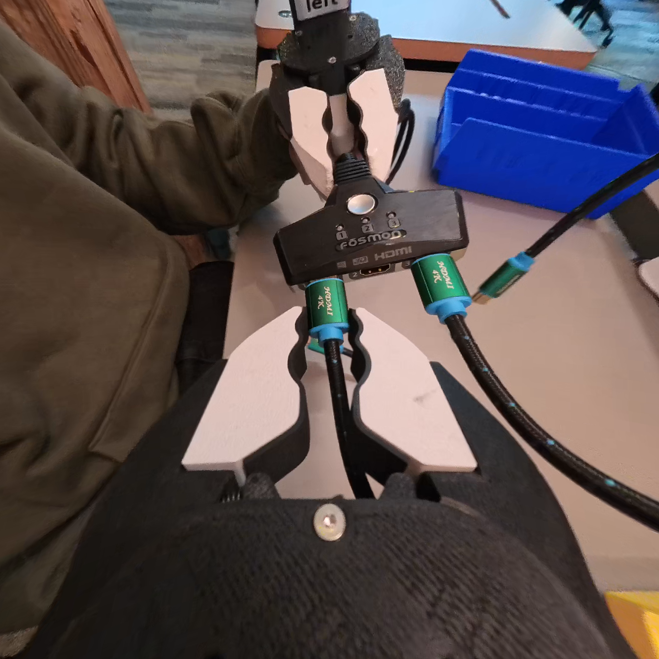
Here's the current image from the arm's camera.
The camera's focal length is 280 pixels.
what's the real distance the black switch at (x=371, y=235) to the spot at pixel (x=14, y=431)
[centimetres]
Answer: 25.5cm
the depth at the spot at pixel (x=617, y=46) (centimetres)?
Answer: 254.6cm
Along the viewing direction, how far away is the pale counter at (x=534, y=356) (centimetres)?
Answer: 33.4cm
Tell me the distance from the camera to the spot at pixel (x=14, y=431). [centimetres]
Answer: 18.0cm
The black switch at (x=371, y=235): more than 8.6cm from the lens or not? Reply YES or NO.
Answer: YES
